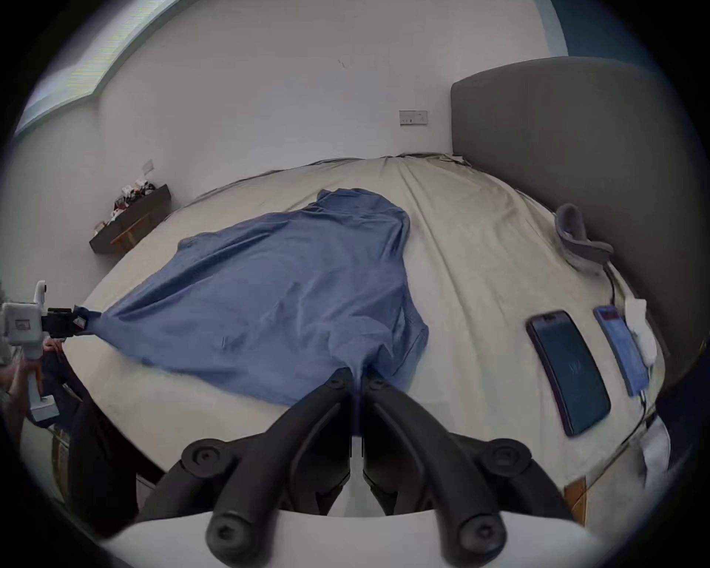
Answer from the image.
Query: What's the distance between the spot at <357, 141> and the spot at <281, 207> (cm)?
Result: 87.6 cm.
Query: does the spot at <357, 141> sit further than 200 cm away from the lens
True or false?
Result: False.
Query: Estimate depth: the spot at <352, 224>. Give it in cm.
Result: 40.7 cm.
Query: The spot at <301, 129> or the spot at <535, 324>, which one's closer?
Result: The spot at <535, 324>.
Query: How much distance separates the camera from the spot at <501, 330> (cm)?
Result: 20.5 cm.
